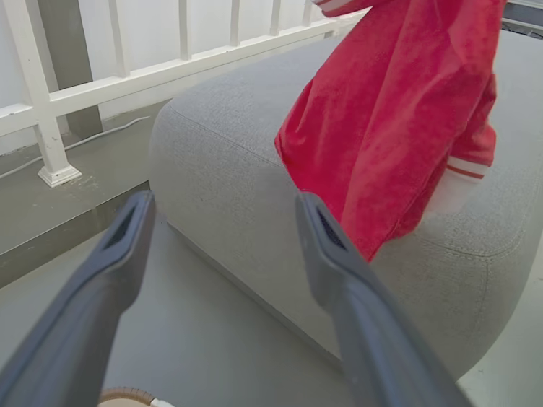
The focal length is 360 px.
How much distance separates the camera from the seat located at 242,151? 18.6 inches
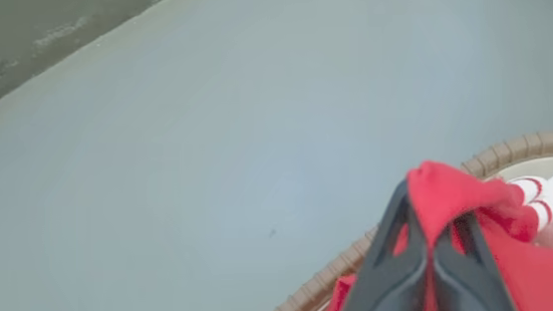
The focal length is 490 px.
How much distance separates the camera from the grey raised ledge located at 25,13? 17.3 inches
